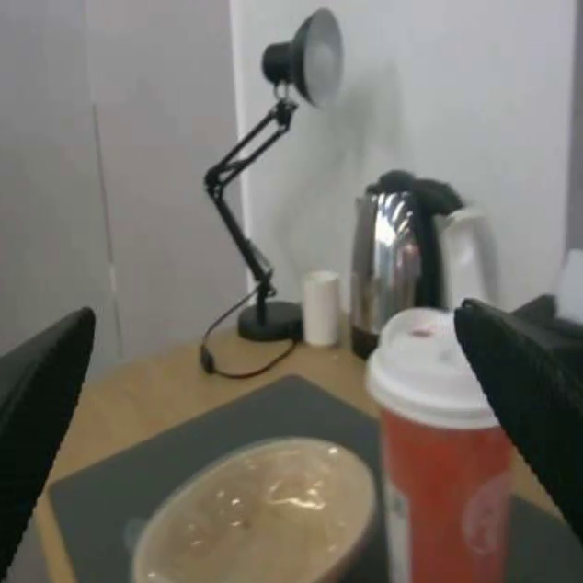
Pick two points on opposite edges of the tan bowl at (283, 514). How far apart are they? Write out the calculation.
True size ≈ 18.2 cm
Edges: (152, 518), (374, 512)
Size in pixels = √((374 − 152)² + (518 − 512)²) = 222 px
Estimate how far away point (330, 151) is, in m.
1.02
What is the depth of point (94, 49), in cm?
120.4
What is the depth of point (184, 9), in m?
1.24
